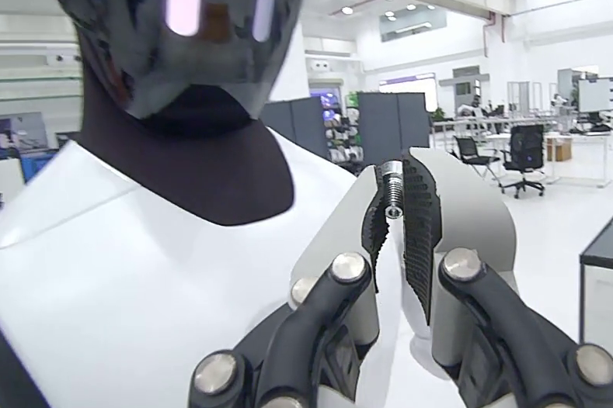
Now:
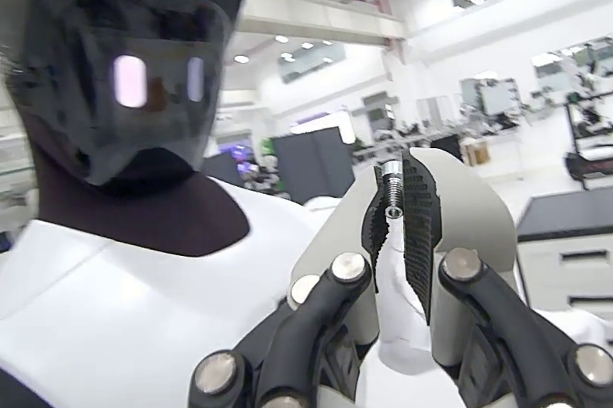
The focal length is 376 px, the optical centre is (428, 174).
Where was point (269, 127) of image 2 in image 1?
[359, 81]
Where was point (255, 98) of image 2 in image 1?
[352, 51]
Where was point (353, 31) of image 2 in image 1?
out of view
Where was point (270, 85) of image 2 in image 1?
[368, 40]
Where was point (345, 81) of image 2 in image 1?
[440, 48]
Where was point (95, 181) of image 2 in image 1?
[134, 112]
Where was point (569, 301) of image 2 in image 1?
out of view
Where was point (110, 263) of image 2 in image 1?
[130, 211]
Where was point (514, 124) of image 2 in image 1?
[607, 127]
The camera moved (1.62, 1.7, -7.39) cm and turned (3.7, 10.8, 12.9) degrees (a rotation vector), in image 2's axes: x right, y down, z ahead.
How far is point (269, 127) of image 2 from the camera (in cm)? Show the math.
In image 1: (359, 81)
Lens distortion: small
Corrected for the turn = (359, 81) rotated by (-3.7, -10.8, -12.9) degrees = (266, 128)
Shift in x = 266 − 269 = -3 px, too small to triangulate
Depth by eye ≈ 672.8 cm
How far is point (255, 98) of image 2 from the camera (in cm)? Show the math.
In image 1: (352, 51)
Lens distortion: small
Corrected for the turn = (352, 51) rotated by (-3.7, -10.8, -12.9) degrees = (252, 99)
Shift in x = 252 − 255 = -3 px, too small to triangulate
Depth by eye ≈ 671.7 cm
